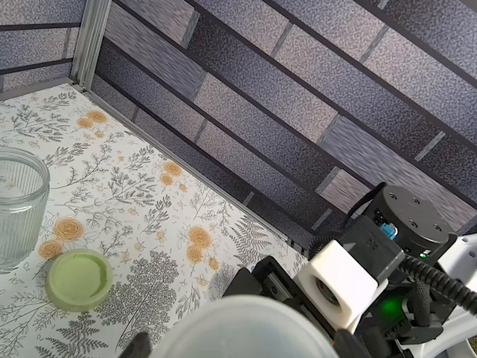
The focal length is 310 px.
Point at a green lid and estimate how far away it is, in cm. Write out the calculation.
Position in the image: (80, 275)
Endpoints: (79, 249), (79, 311)
Apparent size = 311 - 249 = 62 px
True size: about 8.0 cm
Depth = focal length * true size / apparent size = 310 * 8.0 / 62 = 40.0 cm
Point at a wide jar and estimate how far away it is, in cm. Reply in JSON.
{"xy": [5, 176], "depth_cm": 33.3}
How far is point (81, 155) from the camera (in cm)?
58.6
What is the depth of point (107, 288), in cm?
42.1
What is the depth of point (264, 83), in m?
0.669
